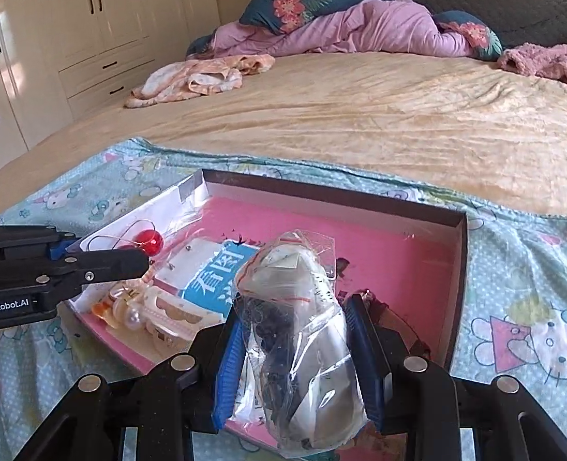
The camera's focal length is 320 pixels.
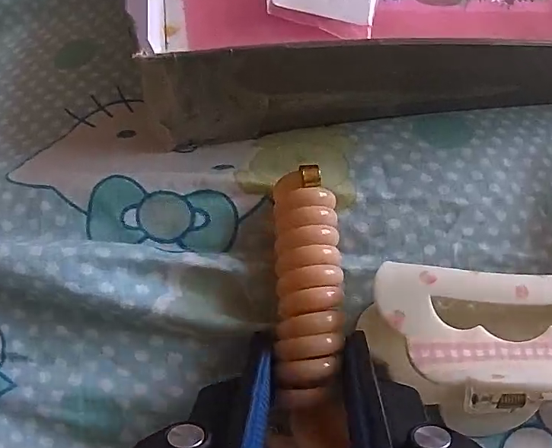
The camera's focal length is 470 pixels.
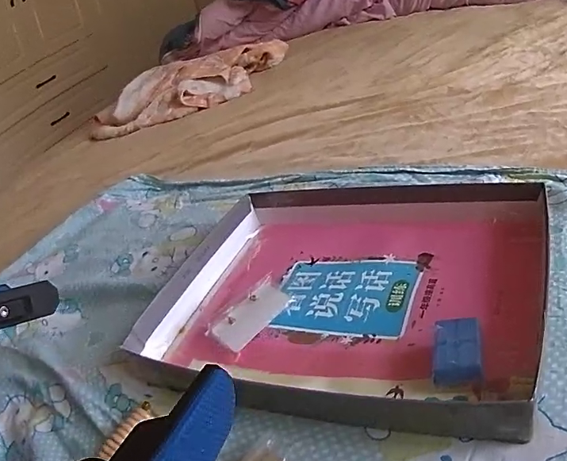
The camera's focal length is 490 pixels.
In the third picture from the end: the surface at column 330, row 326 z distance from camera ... 92 millimetres
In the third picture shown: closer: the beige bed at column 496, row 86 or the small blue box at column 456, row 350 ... the small blue box
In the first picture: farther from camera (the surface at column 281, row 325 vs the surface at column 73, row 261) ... the surface at column 73, row 261
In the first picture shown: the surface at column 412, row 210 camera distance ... 272 millimetres
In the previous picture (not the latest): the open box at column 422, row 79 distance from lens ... 137 millimetres
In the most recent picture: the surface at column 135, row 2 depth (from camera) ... 2526 millimetres
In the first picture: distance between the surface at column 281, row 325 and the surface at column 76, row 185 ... 561 millimetres
